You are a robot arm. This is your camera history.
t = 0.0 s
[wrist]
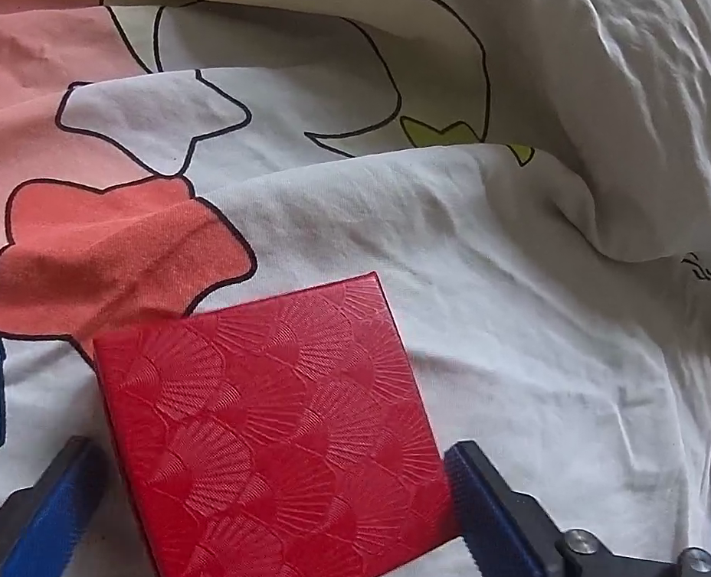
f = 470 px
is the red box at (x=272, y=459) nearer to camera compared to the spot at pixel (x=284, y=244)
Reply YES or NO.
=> YES
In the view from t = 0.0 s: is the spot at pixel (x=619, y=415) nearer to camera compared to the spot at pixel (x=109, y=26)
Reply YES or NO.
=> NO
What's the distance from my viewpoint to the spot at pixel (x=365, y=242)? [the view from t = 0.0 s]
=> 98 millimetres
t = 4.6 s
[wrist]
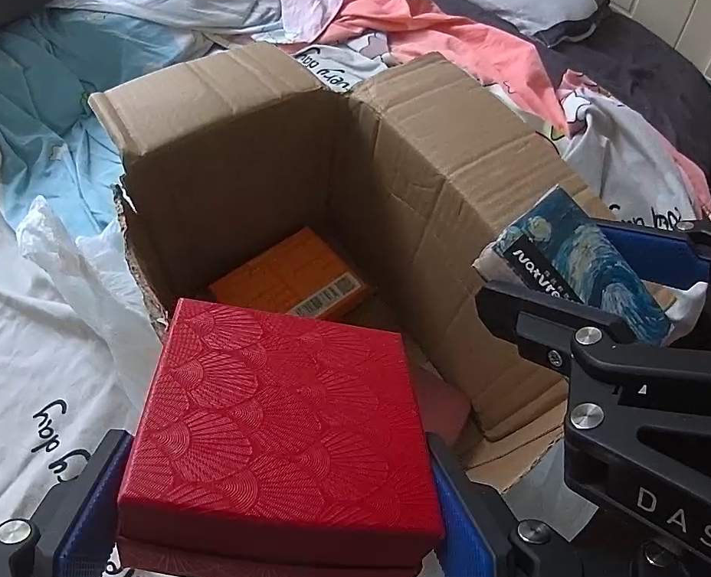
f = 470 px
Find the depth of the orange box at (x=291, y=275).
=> 364 millimetres
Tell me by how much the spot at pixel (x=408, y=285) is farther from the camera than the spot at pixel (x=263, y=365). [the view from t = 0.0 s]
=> 42 millimetres
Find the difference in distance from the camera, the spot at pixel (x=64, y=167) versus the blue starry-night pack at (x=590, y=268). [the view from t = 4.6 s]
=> 312 millimetres
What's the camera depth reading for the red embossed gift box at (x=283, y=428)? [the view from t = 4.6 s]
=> 96 millimetres
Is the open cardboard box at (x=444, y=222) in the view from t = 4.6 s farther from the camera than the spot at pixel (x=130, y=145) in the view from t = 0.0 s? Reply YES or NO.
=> YES
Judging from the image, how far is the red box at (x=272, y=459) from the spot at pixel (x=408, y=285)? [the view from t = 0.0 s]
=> 55 millimetres
